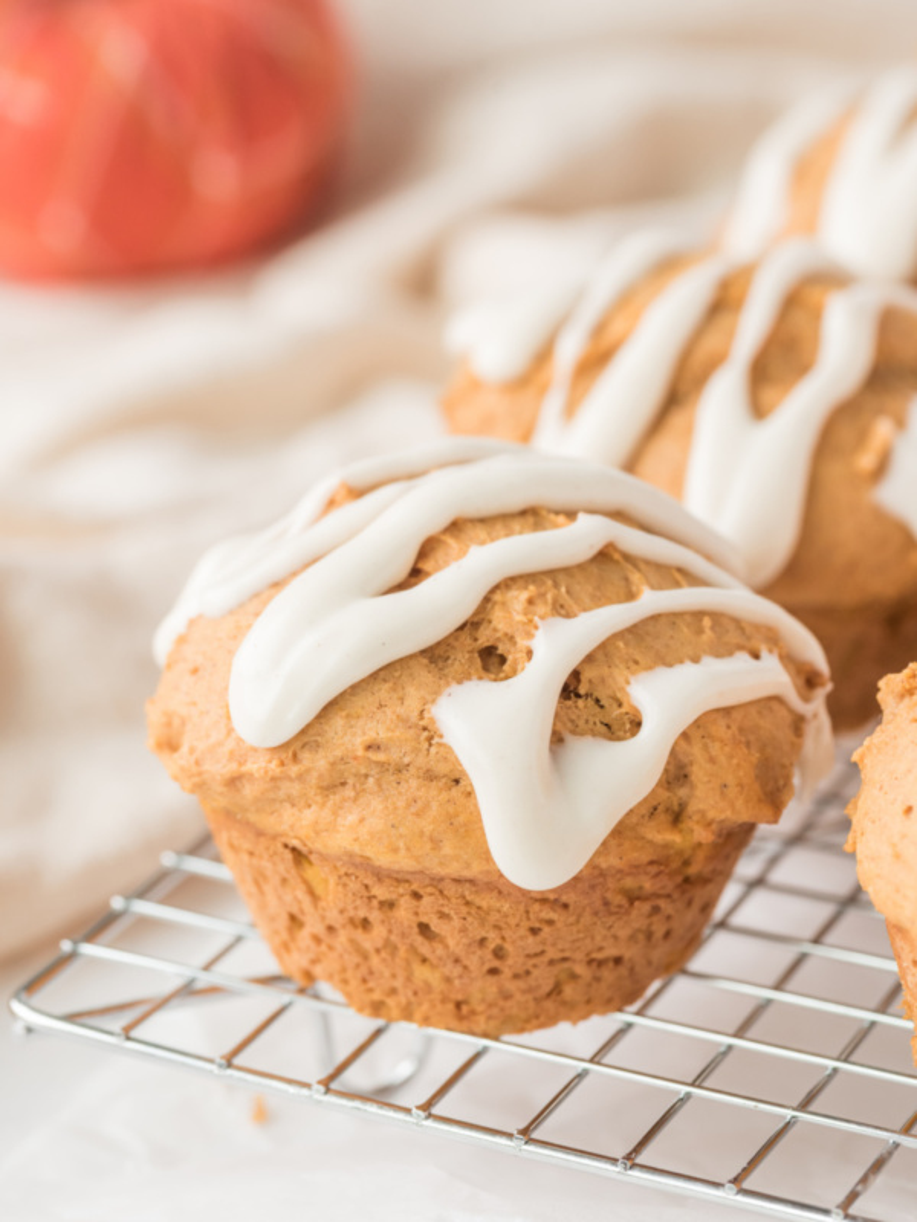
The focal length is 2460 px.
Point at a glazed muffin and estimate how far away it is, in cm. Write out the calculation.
Location: (483, 733)
Opposite edges: (149, 715), (827, 747)
Size in pixels = sqrt((827 - 149)^2 + (747 - 715)^2) = 679 px
Actual size ≈ 7.8 cm
Distance = focal length * actual size / size in pixels = 2460 * 7.8 / 679 = 28.3 cm
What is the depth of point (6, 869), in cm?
34.8
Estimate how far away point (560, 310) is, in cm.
36.0
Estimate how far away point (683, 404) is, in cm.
34.1
